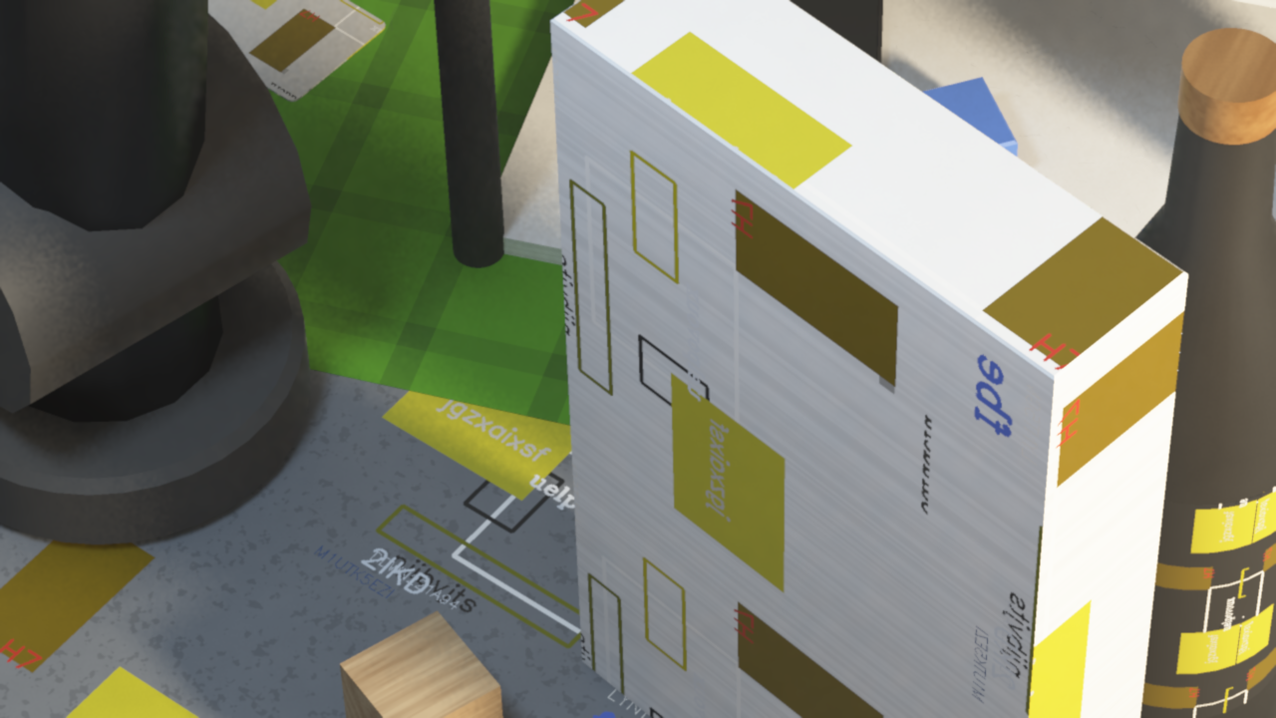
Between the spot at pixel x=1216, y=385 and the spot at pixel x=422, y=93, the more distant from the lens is the spot at pixel x=422, y=93.
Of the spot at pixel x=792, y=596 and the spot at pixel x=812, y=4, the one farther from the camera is the spot at pixel x=812, y=4.
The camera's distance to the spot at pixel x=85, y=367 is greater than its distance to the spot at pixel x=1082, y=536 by 0.2 m.
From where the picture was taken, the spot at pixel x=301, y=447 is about 1.6 m away.
